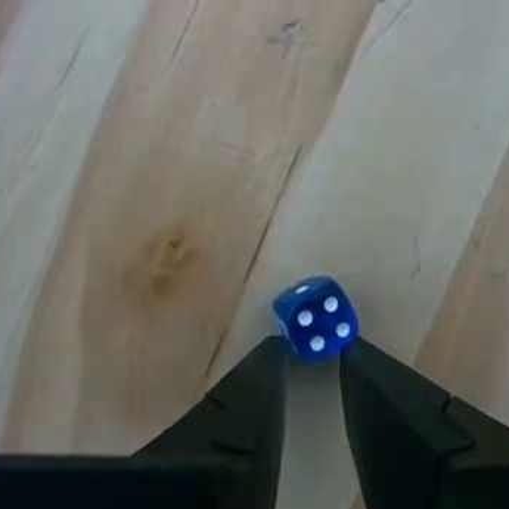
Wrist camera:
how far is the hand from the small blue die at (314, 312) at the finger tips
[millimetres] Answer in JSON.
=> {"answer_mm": 14}
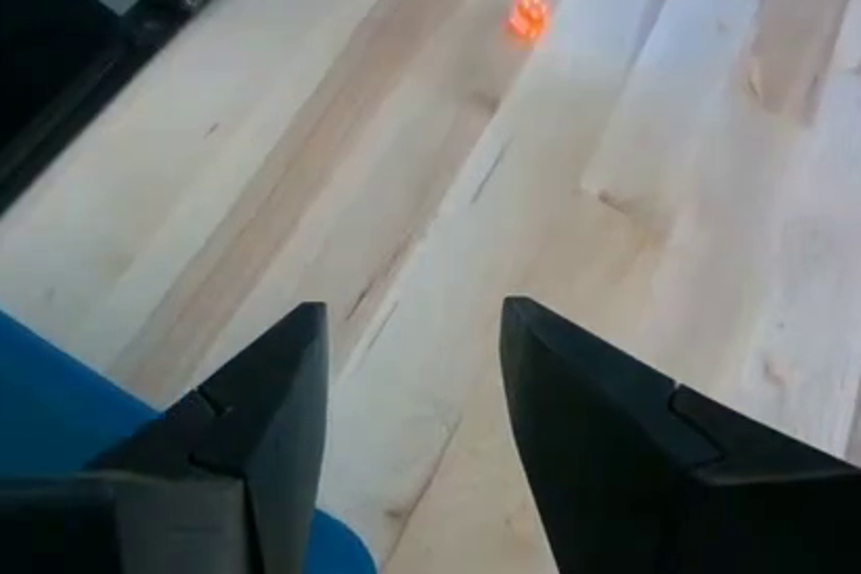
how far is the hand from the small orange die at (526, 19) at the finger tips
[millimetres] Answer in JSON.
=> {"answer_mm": 254}
